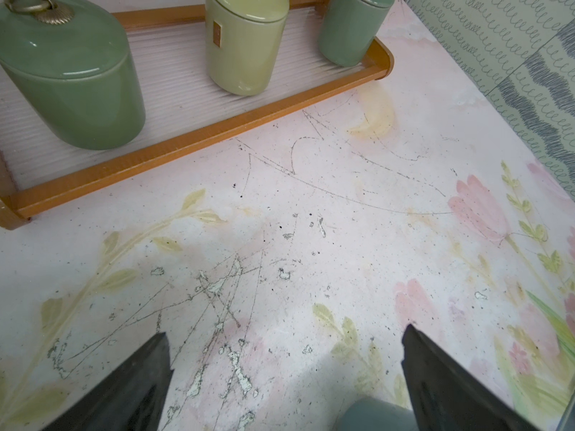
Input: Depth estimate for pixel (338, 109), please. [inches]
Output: 13.8 in or so.
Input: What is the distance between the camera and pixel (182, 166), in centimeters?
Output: About 24.7 cm from the camera.
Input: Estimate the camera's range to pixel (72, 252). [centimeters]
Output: Maybe 19.3 cm.
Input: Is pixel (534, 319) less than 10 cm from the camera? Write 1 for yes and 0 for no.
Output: 0
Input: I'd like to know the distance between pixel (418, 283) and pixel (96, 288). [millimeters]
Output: 312 mm
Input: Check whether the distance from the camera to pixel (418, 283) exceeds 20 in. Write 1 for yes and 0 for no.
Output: 0
